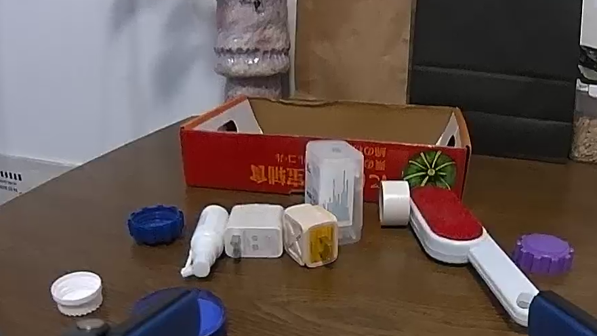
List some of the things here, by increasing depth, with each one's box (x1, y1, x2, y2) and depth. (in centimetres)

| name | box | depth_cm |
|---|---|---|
| white plastic cap | [50, 271, 103, 316] | 31.9 |
| white plastic bottle | [181, 205, 228, 278] | 40.1 |
| purple plastic lid | [512, 234, 574, 274] | 41.7 |
| blue plastic lid | [127, 205, 185, 245] | 42.7 |
| red and white brush | [380, 182, 539, 326] | 43.0 |
| clear plastic container | [305, 140, 364, 246] | 43.4 |
| red cardboard box | [180, 98, 471, 202] | 54.8 |

